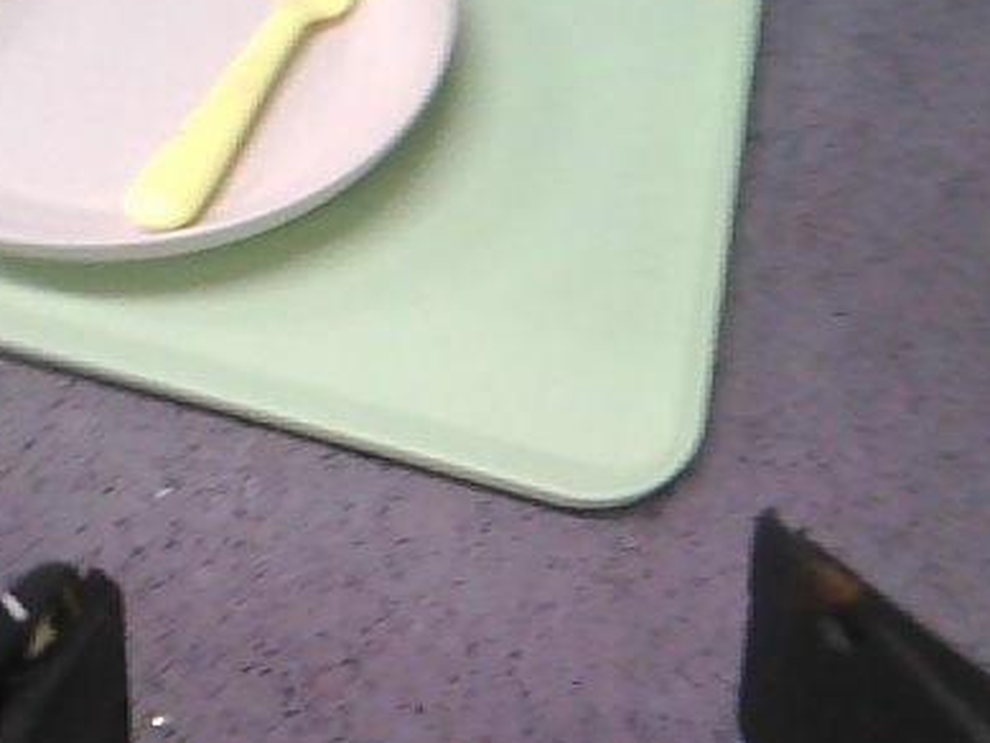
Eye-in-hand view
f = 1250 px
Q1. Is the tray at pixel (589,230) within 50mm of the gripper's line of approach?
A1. no

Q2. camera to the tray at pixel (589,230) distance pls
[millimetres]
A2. 393mm

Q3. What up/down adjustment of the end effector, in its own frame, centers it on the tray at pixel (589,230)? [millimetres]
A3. down by 46mm

